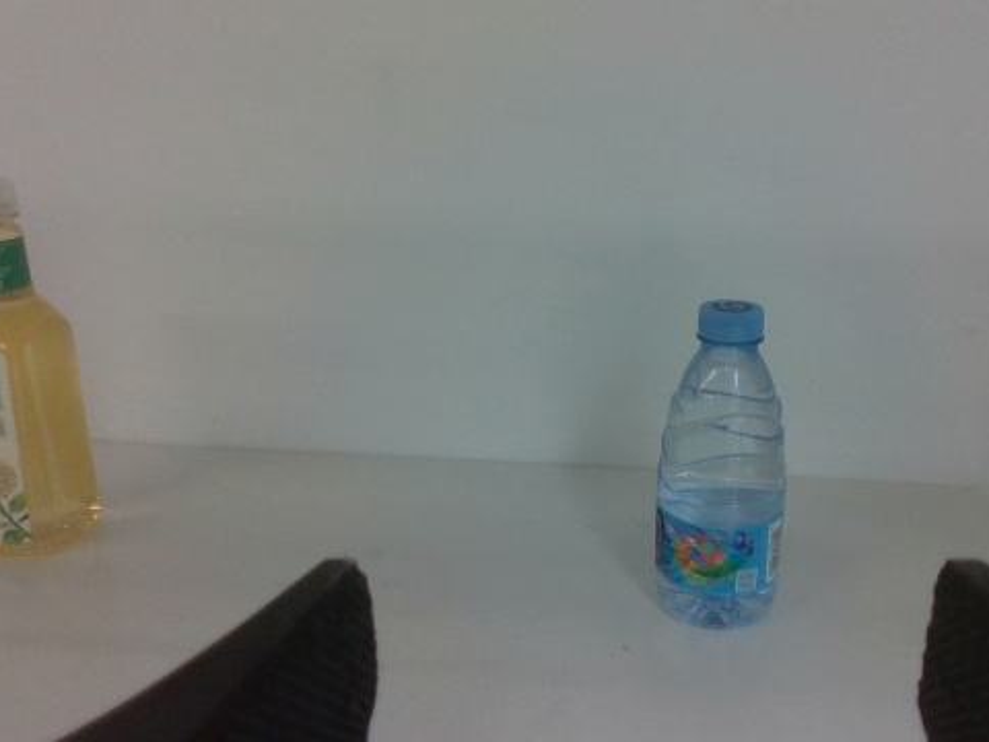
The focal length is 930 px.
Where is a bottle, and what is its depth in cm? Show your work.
Pixel: (724, 460)
Endpoints: (720, 301), (720, 627)
Size in pixels = 627 - 301 = 326 px
Actual size ≈ 16.8 cm
Depth = focal length · actual size / size in pixels = 930 · 16.8 / 326 = 47.9 cm
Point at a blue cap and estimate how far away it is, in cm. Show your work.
Pixel: (728, 316)
Endpoints: (699, 321), (763, 321)
Size in pixels = 763 - 699 = 64 px
Actual size ≈ 3.0 cm
Depth = focal length · actual size / size in pixels = 930 · 3.0 / 64 = 43.6 cm
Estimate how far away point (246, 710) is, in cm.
8.2
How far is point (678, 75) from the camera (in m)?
0.59
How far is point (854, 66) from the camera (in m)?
0.58
